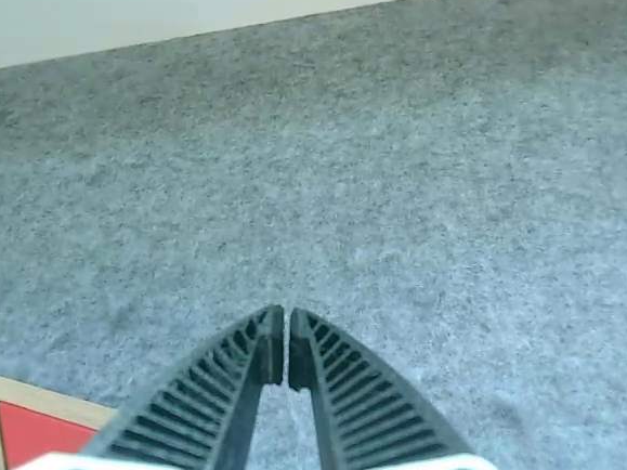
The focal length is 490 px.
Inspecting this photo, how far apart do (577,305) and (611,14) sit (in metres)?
0.217

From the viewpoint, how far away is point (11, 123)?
0.343 m

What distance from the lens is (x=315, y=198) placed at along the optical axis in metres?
0.267

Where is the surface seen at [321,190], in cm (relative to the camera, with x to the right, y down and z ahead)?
(0.4, -2.5, 26.9)

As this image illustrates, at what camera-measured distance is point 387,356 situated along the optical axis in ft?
0.697

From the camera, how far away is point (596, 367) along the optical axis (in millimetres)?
197

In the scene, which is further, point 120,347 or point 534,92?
point 534,92

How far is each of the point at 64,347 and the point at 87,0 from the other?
9.89 inches

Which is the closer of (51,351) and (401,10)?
(51,351)

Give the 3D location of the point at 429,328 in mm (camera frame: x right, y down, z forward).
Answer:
(51, 41, 217)

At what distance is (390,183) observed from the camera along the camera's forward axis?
0.868 ft

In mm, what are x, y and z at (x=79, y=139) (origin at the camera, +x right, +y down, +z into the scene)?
(-154, -63, 323)

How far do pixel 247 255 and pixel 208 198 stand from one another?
48 millimetres

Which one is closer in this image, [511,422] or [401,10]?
[511,422]

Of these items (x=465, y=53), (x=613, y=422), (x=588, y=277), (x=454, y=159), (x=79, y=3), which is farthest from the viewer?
(x=79, y=3)

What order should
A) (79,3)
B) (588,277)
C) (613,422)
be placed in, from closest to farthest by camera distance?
(613,422), (588,277), (79,3)

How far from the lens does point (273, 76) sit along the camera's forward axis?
1.084 feet

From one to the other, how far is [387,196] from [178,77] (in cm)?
18.3

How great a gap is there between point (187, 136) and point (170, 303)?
0.117m

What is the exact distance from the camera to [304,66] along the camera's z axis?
33.1 centimetres

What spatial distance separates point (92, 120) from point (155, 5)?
98mm

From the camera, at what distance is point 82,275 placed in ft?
0.855

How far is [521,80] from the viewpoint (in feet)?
0.962
